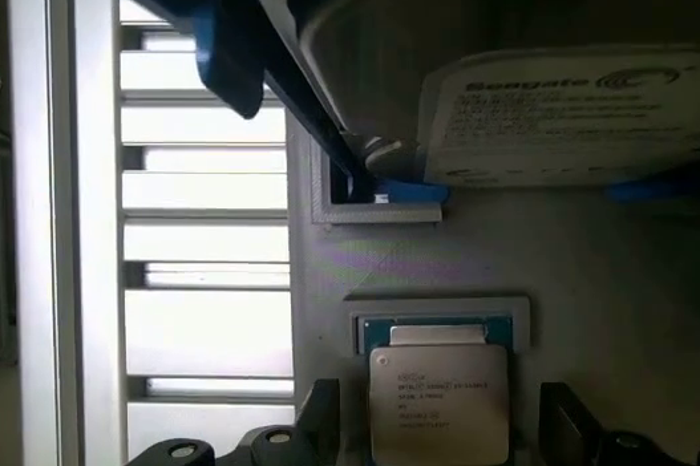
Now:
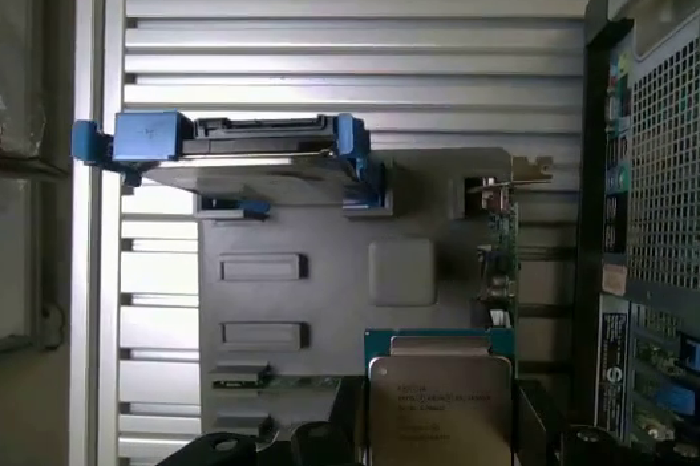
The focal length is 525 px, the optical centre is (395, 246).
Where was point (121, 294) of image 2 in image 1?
[128, 374]
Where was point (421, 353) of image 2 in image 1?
moved
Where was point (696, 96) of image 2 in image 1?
out of view
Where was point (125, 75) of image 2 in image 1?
out of view
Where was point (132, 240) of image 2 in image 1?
[146, 264]
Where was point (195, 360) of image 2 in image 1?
out of view
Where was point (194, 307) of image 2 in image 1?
[284, 400]
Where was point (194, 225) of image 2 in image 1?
[280, 230]
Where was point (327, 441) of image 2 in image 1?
on the gripper
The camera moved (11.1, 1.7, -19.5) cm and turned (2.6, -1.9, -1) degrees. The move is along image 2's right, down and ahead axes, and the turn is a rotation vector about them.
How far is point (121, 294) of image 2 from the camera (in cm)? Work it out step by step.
Match in image 1: (128, 374)
Lens distortion: small
Corrected for the turn = (128, 374) rotated by (-2.6, 1.9, 1) degrees = (144, 393)
Parallax in y = 393 - 294 = 99 px
Pixels from centre = 393 - 246 = 147 px
Depth = (focal length * move down - pixels from centre * move ahead) / parallax = (525 * 1.7 - 147 * (-19.5)) / 99 = (892.5 - (-2866.5)) / 99 = 3759 / 99 = 38.0 cm
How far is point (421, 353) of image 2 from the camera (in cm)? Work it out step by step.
Match in image 1: it moved, so can't triangulate
Depth by eye: about 14.7 cm
